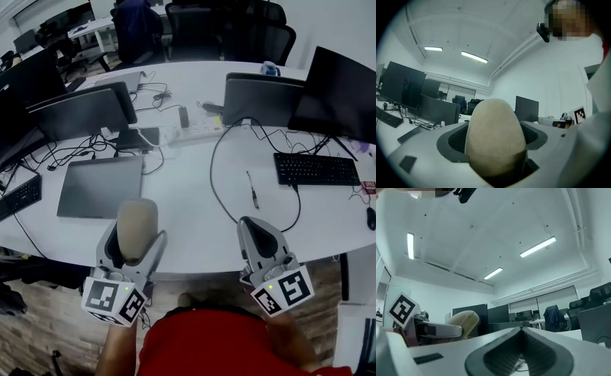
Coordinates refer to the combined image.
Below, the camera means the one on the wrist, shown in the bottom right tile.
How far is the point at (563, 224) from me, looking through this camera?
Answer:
6.0 ft
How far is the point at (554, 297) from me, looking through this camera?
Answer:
9.6 ft
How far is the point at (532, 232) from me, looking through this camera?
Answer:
7.9 ft
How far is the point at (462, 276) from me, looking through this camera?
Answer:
16.1 ft
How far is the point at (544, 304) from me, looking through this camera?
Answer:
10.6 ft
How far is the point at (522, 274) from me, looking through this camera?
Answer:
13.9 ft
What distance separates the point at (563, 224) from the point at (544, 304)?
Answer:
10.1 ft
